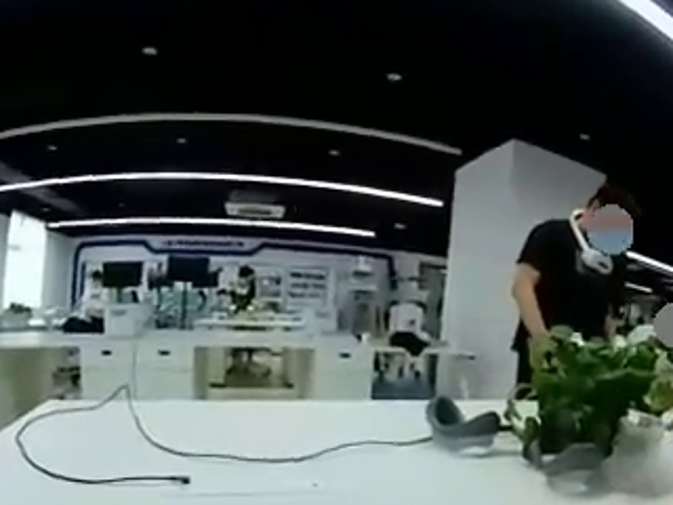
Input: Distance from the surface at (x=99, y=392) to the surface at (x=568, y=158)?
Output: Best guess: 3.87 metres.
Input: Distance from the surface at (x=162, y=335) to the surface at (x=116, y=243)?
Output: Best guess: 3.04 metres.
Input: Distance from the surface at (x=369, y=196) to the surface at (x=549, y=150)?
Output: Best guess: 2.12 metres.
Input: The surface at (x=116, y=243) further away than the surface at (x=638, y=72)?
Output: yes
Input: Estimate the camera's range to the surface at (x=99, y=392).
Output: 2.37 metres, roughly.
